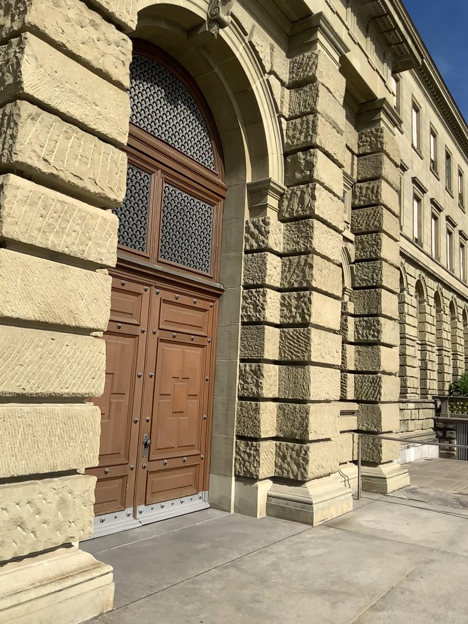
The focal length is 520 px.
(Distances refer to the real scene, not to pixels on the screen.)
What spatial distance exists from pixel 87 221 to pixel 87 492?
2.00 meters

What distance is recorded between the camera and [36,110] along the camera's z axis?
357 cm

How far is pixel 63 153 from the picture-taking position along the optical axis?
3725mm

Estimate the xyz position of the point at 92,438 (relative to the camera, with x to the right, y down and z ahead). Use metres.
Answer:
(-1.05, 1.00, 3.88)

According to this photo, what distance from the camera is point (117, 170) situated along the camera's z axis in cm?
407

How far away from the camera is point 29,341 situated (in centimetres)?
350

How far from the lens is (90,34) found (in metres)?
4.05

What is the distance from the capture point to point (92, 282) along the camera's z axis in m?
3.95

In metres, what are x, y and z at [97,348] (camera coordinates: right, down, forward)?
(-1.04, 0.33, 3.97)

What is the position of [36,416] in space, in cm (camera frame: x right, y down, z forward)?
(-133, 75, 351)

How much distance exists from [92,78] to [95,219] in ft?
3.61

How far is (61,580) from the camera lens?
3.51 meters

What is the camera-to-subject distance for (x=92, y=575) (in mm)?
3660

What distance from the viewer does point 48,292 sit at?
3.62 metres
